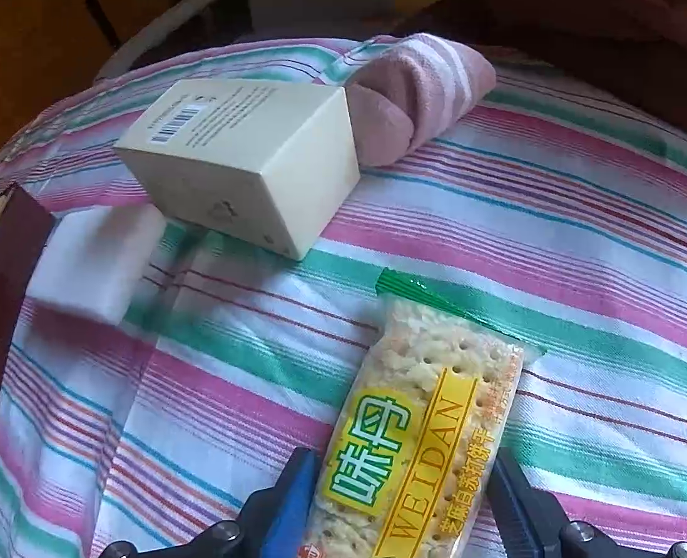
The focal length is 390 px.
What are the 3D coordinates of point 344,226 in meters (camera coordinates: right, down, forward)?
(0.000, -0.024, 0.173)

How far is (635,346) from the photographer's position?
0.383 ft

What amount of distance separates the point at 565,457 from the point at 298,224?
134mm

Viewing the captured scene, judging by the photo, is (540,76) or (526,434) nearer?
(526,434)

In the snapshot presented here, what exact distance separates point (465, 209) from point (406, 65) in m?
0.07

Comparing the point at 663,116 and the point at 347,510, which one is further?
the point at 663,116

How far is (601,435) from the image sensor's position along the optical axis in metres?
0.10

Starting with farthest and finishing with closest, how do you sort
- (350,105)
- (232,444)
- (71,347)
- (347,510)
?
(71,347) → (350,105) → (232,444) → (347,510)

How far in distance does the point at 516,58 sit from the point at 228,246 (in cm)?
22.1

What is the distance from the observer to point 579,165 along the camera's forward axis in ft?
0.54

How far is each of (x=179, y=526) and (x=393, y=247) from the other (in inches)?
5.95

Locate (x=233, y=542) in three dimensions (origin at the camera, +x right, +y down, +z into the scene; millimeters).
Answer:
(-28, 58, 70)

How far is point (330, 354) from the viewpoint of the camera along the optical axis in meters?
0.15

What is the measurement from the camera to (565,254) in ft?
0.47

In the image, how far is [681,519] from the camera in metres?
0.08

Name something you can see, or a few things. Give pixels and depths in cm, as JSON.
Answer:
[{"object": "cracker packet", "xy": [425, 449], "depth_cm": 10.6}, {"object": "striped cloth", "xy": [684, 305], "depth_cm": 11.8}, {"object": "rolled pink sock", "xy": [422, 92], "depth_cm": 15.1}]

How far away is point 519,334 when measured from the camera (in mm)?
130

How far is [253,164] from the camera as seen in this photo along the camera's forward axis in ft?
0.41
